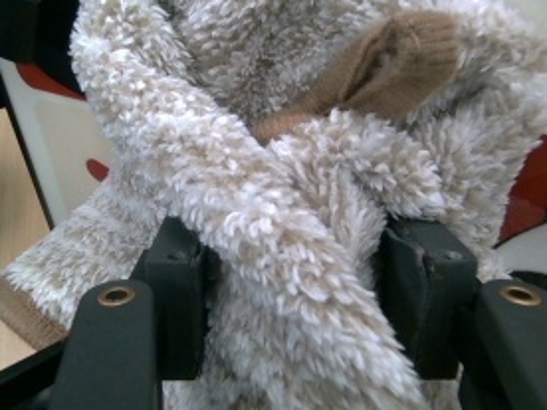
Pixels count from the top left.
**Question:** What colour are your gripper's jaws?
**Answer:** Black

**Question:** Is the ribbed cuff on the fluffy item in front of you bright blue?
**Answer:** No, the ribbed cuff is brown.

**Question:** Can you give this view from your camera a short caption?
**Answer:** Gripper jaws at a fluffy garment

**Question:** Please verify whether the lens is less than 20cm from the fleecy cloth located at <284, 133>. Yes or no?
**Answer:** yes

